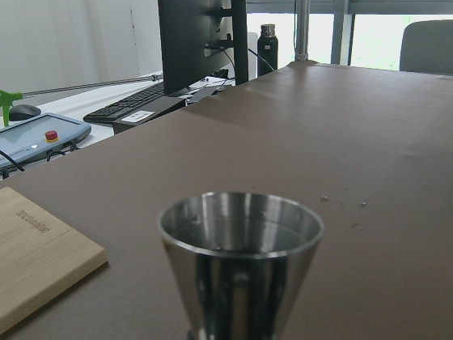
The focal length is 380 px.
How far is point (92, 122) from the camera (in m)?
1.012
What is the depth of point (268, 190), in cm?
52.6
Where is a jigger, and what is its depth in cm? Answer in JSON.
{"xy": [241, 248], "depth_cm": 12.2}
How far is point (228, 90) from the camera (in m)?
1.003
